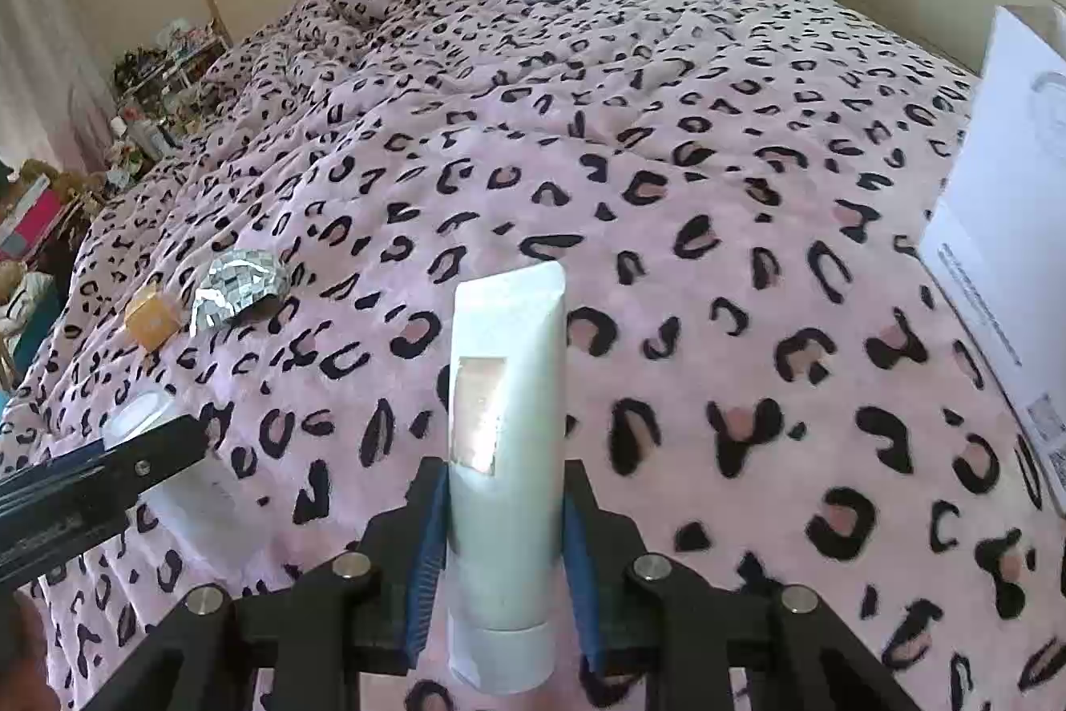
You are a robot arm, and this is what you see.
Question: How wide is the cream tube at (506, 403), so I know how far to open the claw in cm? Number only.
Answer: 2.6

